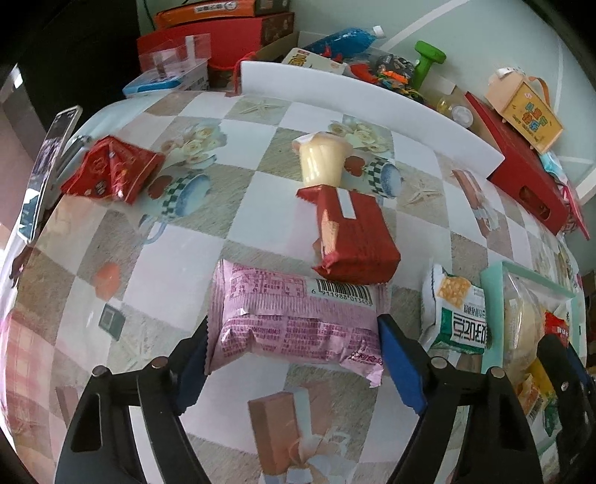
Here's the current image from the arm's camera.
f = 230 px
<question>From where this photo was taken, how far away is the pale pudding cup? Measure in cm. Return JSON.</question>
<answer>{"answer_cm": 15.2}</answer>
<question>Locate a dark red packet and estimate the distance from the camera (cm). Return JSON.</question>
<answer>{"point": [354, 238], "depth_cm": 12.0}</answer>
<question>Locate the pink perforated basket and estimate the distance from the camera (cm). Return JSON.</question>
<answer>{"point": null, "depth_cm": null}</answer>
<question>which is deeper the point at [325, 271] or the point at [220, 89]
Return JSON.</question>
<answer>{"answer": "point at [220, 89]"}</answer>
<question>The checkered tablecloth at [260, 227] — depth? Measure in cm. Return JSON.</question>
<answer>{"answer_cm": 15.9}</answer>
